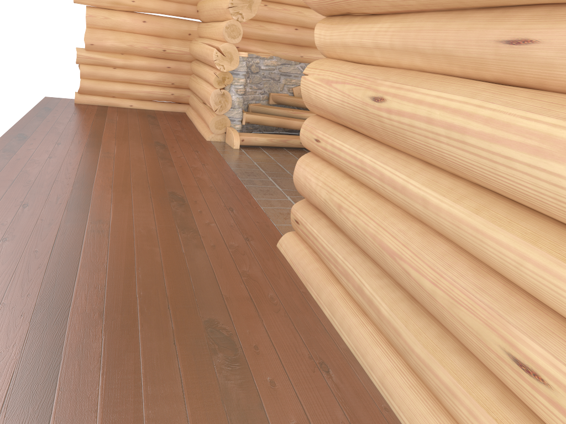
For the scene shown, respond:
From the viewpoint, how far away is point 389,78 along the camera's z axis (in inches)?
110

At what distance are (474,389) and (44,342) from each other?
2.19 m

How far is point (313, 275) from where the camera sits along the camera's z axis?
3.64 metres

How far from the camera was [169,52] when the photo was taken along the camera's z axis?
1051 centimetres

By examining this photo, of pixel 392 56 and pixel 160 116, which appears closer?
pixel 392 56

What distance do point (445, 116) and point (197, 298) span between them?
6.49 ft

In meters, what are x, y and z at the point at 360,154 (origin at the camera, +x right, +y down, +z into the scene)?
(0.48, -0.36, 3.08)

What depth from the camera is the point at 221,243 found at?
4239mm

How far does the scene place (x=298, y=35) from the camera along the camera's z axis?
369 inches

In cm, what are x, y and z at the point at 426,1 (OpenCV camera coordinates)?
(75, -109, 254)

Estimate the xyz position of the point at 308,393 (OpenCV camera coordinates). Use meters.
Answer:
(0.13, 0.94, 2.53)

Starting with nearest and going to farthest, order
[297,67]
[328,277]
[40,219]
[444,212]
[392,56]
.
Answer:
[444,212] → [392,56] → [328,277] → [40,219] → [297,67]

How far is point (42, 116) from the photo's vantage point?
8.65m

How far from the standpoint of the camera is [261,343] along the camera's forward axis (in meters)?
2.90

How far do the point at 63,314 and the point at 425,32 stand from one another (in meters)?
2.61

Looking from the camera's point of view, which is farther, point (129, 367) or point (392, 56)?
point (392, 56)

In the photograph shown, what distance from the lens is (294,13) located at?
922cm

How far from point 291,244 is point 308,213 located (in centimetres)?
34

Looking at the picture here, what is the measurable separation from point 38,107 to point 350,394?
9029 mm

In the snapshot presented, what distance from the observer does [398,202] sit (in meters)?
2.69

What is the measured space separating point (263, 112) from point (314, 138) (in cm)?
563

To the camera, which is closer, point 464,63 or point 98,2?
point 464,63

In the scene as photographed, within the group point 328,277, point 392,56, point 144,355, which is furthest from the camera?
point 328,277
